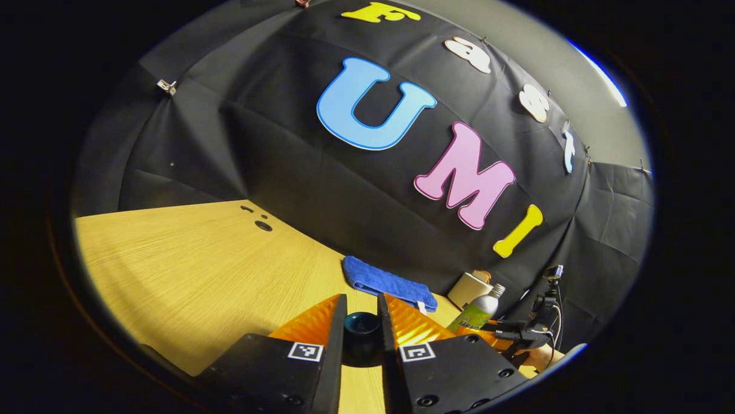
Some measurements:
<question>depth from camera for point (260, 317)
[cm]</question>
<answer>about 18.4 cm</answer>
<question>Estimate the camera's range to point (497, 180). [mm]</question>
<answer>about 645 mm</answer>
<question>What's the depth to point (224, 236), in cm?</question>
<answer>about 31.6 cm</answer>
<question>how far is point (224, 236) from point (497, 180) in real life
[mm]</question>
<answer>about 886 mm</answer>
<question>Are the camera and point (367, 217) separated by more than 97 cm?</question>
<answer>nope</answer>
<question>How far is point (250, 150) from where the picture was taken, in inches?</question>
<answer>about 21.0 in</answer>
